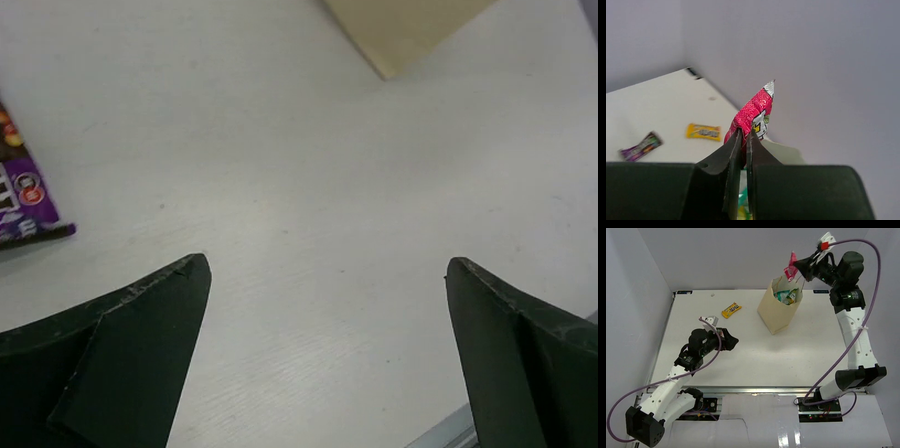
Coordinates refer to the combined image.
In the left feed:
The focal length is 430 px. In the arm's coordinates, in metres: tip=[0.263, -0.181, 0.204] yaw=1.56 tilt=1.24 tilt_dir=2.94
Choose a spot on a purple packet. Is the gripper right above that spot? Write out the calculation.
Purple packet: at (20, 196)
Where the gripper would land: (205, 311)
Gap right in the image: about -0.120 m
Gap up in the image: about 0.059 m
Image right, in the arm's axes = (cos(yaw), sin(yaw)) = (cos(1.56), sin(1.56)) = (0.011, 1.000)
Image up, in the arm's axes = (-sin(yaw), cos(yaw)) = (-1.000, 0.011)
Move = gap right * image right + gap up * image up = -0.120 * (0.011, 1.000) + 0.059 * (-1.000, 0.011) = (-0.060, -0.119) m
Target = tip + move = (0.263, -0.181) + (-0.060, -0.119) = (0.203, -0.300) m
Length of the move = sqrt((-0.060)^2 + (-0.119)^2) = 0.133 m
Lined up (within 0.02 m)? 0.133 >= 0.02, so no
